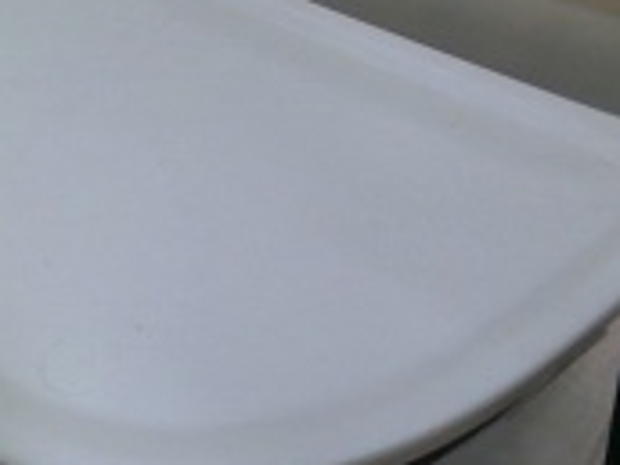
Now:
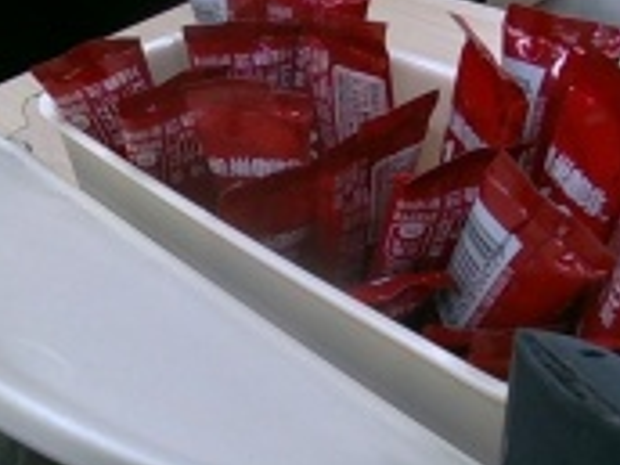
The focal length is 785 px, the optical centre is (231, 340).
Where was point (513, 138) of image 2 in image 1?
out of view
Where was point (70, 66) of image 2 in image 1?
out of view
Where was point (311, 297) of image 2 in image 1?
out of view
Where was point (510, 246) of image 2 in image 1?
out of view
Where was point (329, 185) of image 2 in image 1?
out of view
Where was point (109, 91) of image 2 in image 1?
out of view
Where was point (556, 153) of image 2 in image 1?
out of view
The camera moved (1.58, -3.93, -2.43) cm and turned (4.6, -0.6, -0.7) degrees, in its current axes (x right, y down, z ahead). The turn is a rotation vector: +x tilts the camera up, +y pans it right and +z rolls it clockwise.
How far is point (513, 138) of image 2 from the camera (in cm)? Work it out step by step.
Same point in image 1: out of view, so can't triangulate
Depth ≈ 15.2 cm
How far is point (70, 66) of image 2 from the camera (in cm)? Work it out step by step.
Same point in image 1: out of view, so can't triangulate
Depth ≈ 18.9 cm
